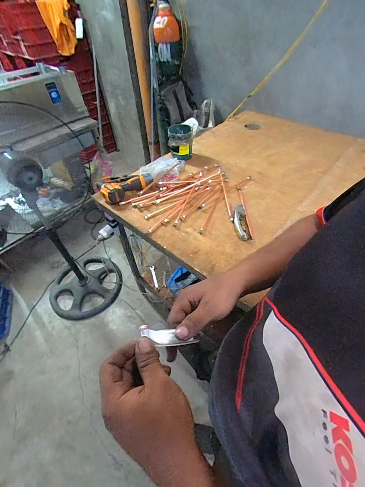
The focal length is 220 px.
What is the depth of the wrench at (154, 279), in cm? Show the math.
Opposite edges: (151, 266), (157, 290)
Actual size across the view ≈ 15.5 cm
Apparent size = √((157 - 151)² + (290 - 266)²) = 25 px
Distance from the camera = focal length · actual size / apparent size = 220 · 15.5 / 25 = 136.4 cm
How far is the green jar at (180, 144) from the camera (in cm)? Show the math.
Opposite edges: (180, 123), (180, 160)
Actual size across the view ≈ 17.5 cm
Apparent size = 160 - 123 = 37 px
Distance from the camera = focal length · actual size / apparent size = 220 · 17.5 / 37 = 104.1 cm
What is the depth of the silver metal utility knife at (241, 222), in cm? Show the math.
Opposite edges: (236, 205), (245, 241)
Actual size across the view ≈ 12.9 cm
Apparent size = √((245 - 236)² + (241 - 205)²) = 37 px
Distance from the camera = focal length · actual size / apparent size = 220 · 12.9 / 37 = 76.7 cm
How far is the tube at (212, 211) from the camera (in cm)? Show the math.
Opposite edges: (222, 190), (199, 233)
Actual size across the view ≈ 18.4 cm
Apparent size = √((222 - 199)² + (233 - 190)²) = 49 px
Distance from the camera = focal length · actual size / apparent size = 220 · 18.4 / 49 = 82.6 cm
